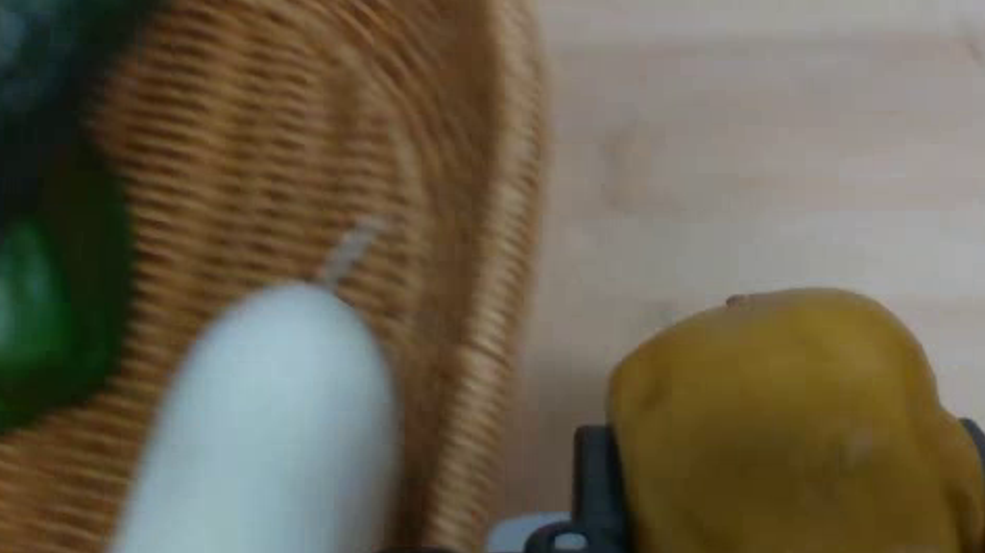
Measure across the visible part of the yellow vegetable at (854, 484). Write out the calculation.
Real span: about 4.4 cm
Opposite edges: (628, 499), (982, 477)
Span in pixels = sqrt((982 - 628)^2 + (499 - 477)^2) = 355 px
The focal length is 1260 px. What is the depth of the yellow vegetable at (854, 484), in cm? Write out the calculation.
Depth = focal length * real span / span in pixels = 1260 * 4.4 / 355 = 15.6 cm
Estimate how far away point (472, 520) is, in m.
0.239
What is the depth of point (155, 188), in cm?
34.5
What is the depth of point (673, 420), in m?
0.164
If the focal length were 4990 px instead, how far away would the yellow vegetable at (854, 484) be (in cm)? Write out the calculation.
Depth = focal length * real span / span in pixels = 4990 * 4.4 / 355 = 61.8 cm
